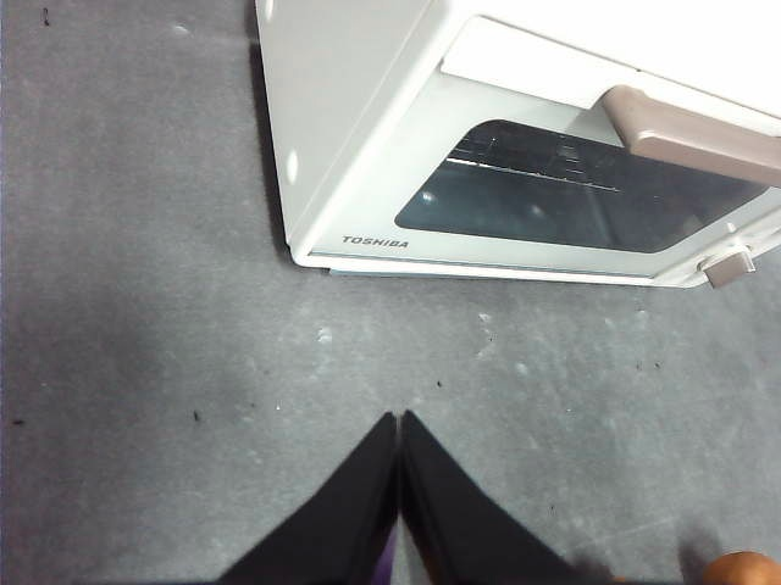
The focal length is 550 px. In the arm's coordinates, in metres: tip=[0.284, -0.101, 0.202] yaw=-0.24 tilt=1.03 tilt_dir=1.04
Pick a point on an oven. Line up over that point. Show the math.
Oven: at (365, 133)
Going straight down, the gripper lands at: (235, 561)
Offset right in the picture ≈ 0.001 m
Offset up in the picture ≈ 0.142 m
Picture right, in the arm's axes = (cos(yaw), sin(yaw)) = (cos(-0.24), sin(-0.24)) = (0.971, -0.238)
Picture up, in the arm's axes = (-sin(yaw), cos(yaw)) = (0.238, 0.971)
Move = offset right × picture right + offset up × picture up = 0.001 × (0.971, -0.238) + 0.142 × (0.238, 0.971) = (0.035, 0.138) m
New position = tip + move = (0.284, -0.101) + (0.035, 0.138) = (0.319, 0.037) m
Distance to move = √(0.035² + 0.138²) = 0.142 m
Lined up to begin with (within 0.02 m)? 0.142 ≥ 0.02, so no
